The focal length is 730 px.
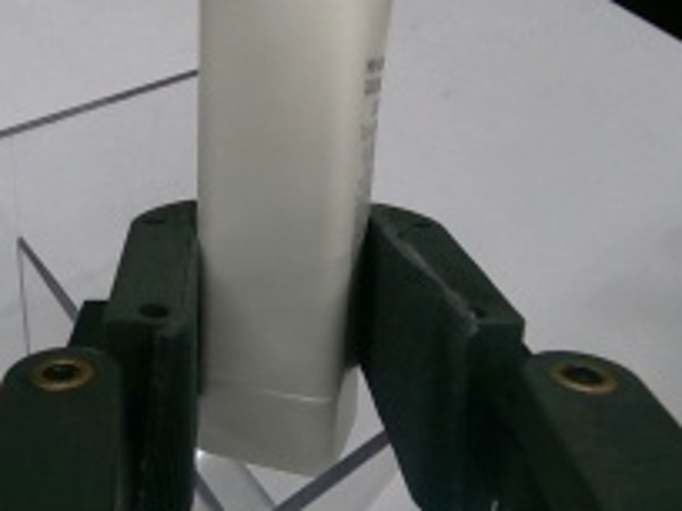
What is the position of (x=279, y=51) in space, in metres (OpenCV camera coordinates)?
(-0.008, -0.024, 0.087)

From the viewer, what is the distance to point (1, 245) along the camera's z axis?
0.111 metres

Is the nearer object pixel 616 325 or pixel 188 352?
pixel 188 352

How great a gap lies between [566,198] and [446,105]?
0.204 feet

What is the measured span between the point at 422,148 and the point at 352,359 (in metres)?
0.192

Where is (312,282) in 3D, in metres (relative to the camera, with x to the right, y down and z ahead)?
(-0.004, 0.003, 0.096)

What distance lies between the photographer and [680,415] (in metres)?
0.233

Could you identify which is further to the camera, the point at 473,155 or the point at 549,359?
the point at 473,155

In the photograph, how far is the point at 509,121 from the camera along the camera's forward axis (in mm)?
316

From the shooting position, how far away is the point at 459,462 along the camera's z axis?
0.273ft

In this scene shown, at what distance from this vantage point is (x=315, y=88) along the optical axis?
0.088 m

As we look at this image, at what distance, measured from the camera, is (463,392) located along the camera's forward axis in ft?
0.266

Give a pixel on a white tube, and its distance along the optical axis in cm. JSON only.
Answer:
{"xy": [282, 145], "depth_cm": 9.0}

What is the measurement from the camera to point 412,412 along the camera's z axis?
0.090 m

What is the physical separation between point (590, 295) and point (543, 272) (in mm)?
17

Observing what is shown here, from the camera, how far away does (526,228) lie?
10.70 inches

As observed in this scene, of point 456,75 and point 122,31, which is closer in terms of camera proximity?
point 122,31
